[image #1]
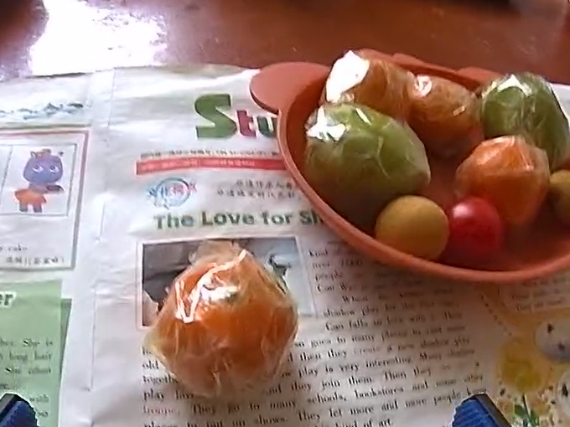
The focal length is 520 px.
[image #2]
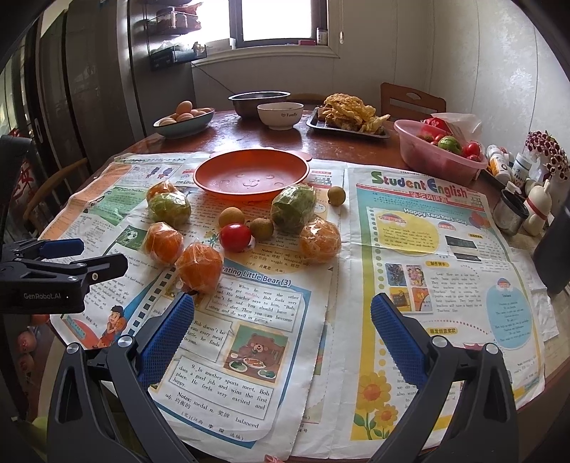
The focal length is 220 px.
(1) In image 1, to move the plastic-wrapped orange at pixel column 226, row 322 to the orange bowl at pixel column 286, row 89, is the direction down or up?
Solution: up
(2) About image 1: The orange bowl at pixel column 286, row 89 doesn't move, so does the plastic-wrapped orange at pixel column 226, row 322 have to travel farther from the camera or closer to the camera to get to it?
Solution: farther
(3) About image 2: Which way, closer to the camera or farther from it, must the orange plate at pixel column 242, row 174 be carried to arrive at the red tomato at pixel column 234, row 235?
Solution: closer
